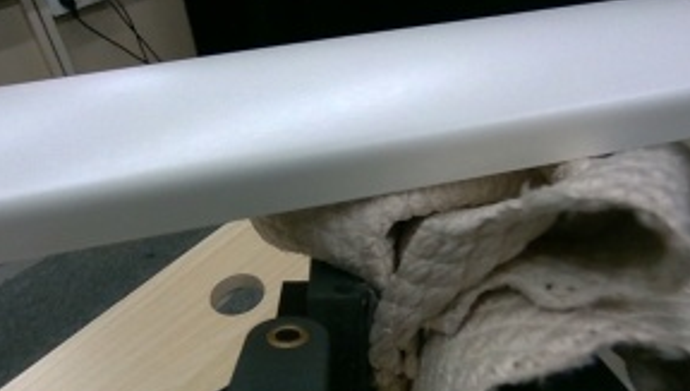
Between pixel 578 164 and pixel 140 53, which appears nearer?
pixel 578 164

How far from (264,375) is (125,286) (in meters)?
1.467

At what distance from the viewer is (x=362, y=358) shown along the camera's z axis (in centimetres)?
7.8

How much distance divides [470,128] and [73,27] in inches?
63.39

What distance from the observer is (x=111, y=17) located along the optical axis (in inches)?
58.20

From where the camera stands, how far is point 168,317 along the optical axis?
44.8 centimetres

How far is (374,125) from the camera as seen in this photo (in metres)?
0.068

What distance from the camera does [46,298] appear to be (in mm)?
1378

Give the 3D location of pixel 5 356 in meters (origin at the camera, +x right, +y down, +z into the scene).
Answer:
(-0.824, 0.390, 1.231)

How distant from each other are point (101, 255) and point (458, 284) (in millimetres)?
1614

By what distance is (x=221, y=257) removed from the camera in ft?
1.656

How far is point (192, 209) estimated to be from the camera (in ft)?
0.217

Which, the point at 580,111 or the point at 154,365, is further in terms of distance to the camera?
the point at 154,365

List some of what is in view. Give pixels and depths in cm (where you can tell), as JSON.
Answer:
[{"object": "crumpled beige knitted cloth", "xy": [504, 289]}, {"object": "matte white bar", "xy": [312, 133], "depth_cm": 6.7}]

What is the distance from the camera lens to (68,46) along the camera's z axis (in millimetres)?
1431

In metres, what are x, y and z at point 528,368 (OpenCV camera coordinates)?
(0.022, 0.021, 0.062)

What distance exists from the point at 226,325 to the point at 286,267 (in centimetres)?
7.9

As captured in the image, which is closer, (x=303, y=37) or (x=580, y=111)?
(x=580, y=111)
